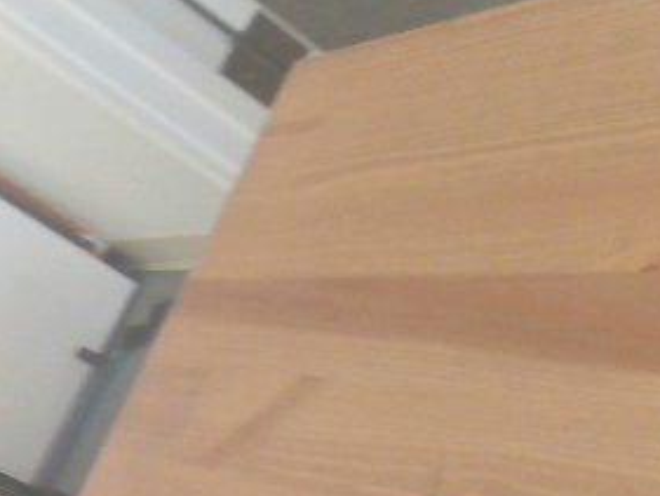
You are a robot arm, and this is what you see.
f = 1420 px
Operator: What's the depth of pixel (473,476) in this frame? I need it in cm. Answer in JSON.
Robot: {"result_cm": 48.0}
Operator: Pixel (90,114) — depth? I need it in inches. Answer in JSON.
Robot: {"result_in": 81.0}
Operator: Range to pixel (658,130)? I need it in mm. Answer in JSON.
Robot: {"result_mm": 500}
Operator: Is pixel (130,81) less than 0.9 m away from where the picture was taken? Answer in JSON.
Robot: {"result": false}
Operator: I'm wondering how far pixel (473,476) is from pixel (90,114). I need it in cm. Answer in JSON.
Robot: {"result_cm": 165.0}
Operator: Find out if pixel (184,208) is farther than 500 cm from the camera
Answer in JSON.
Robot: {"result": false}
